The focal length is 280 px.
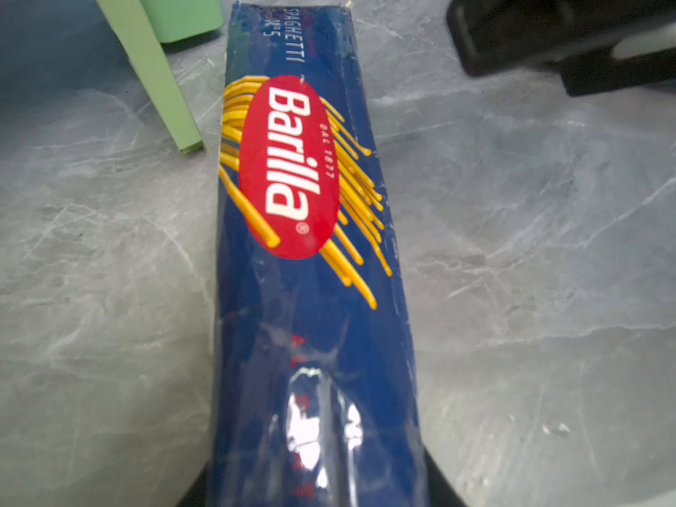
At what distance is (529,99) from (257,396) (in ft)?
0.74

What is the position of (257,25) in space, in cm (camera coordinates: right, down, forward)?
(-3.9, -10.3, 13.3)

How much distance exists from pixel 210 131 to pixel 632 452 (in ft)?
0.76

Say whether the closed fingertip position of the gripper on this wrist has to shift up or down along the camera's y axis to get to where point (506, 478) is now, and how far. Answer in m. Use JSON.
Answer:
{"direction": "down", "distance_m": 0.021}

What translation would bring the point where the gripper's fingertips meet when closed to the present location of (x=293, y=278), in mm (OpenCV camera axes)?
(-5, -43, -22)

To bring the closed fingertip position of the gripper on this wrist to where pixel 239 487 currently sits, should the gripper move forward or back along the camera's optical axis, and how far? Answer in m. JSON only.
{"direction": "back", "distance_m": 0.039}

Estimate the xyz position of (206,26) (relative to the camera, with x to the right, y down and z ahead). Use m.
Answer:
(-0.095, -0.153, 0.196)

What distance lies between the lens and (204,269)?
5.01 inches

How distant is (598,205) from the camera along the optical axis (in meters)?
0.15

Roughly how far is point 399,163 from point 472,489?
5.36 inches

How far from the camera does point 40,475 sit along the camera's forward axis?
0.09 m

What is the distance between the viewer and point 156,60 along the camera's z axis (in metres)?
0.11

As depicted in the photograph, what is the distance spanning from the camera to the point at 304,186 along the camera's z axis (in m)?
0.09

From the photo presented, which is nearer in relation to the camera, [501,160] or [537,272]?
[537,272]

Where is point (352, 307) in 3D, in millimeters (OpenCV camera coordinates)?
(3, 13, 74)

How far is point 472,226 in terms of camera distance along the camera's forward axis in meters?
0.14

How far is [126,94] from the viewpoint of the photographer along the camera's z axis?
17.9cm

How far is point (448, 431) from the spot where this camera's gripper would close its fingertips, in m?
0.05

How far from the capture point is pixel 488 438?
10.5 cm

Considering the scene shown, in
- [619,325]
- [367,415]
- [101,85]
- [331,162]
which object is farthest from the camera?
[101,85]

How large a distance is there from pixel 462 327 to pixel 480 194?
2.75 inches

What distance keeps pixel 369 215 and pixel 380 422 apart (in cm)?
5.7

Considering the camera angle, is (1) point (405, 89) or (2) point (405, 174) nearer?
(2) point (405, 174)

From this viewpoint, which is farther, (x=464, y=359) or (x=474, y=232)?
(x=474, y=232)

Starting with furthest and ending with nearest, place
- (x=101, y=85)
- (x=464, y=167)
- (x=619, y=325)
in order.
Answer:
(x=101, y=85) → (x=464, y=167) → (x=619, y=325)

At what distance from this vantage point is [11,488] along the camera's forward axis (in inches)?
3.52

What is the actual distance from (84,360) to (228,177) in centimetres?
9.2
